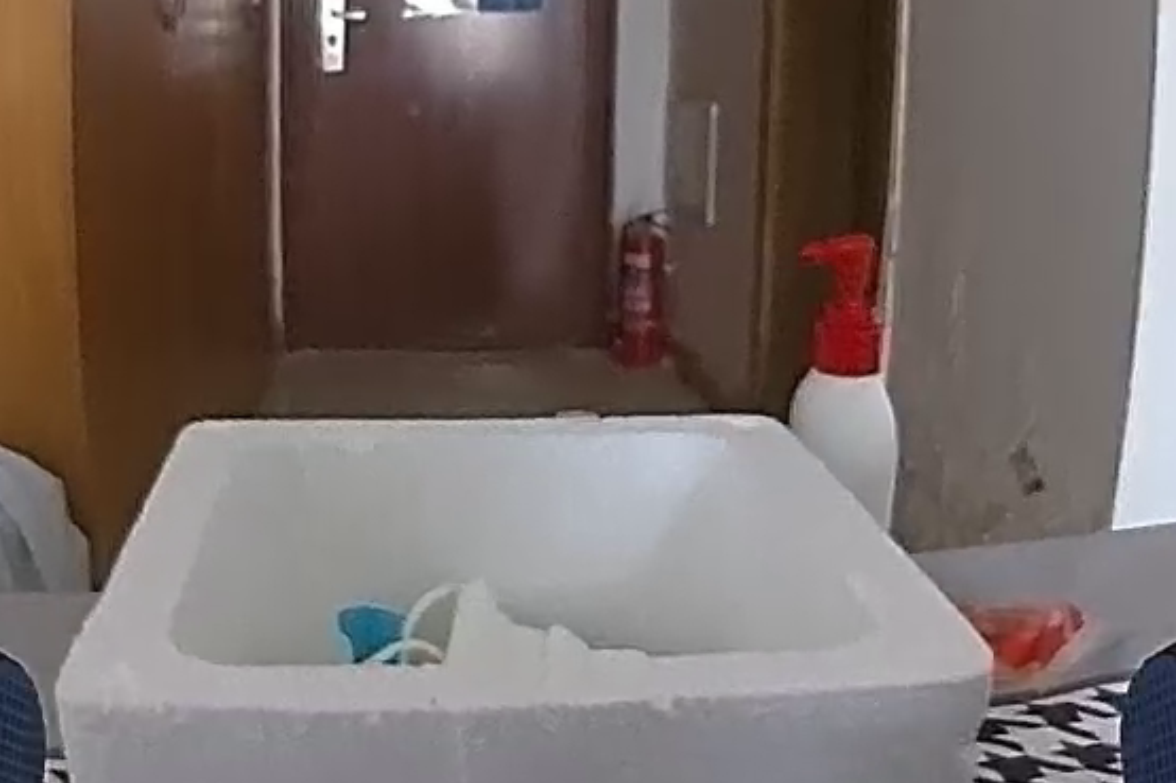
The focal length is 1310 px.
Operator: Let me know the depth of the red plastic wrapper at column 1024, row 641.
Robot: about 534 mm
